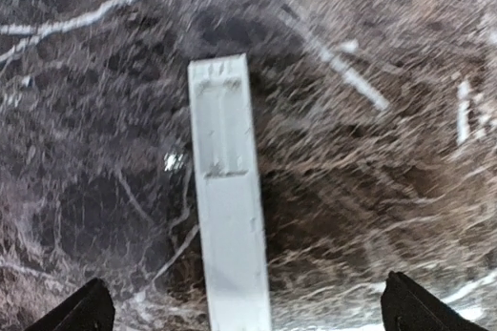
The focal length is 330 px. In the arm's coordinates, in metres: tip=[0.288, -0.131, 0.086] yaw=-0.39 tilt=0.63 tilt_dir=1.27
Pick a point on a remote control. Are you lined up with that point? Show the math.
Remote control: at (227, 210)
Spot straight below the gripper: (255, 264)
Gap right in the picture ≈ -0.013 m
Gap up in the picture ≈ 0.026 m
Picture right, in the arm's axes = (cos(yaw), sin(yaw)) = (cos(-0.39), sin(-0.39)) = (0.925, -0.380)
Picture up, in the arm's axes = (-sin(yaw), cos(yaw)) = (0.380, 0.925)
Move = gap right · picture right + gap up · picture up = -0.013 · (0.925, -0.380) + 0.026 · (0.380, 0.925) = (-0.002, 0.029) m
Goal = tip + move = (0.288, -0.131) + (-0.002, 0.029) = (0.286, -0.102) m
Distance to move = √((-0.002)² + 0.029²) = 0.029 m
Lined up (within 0.02 m)? 0.029 ≥ 0.02, so no
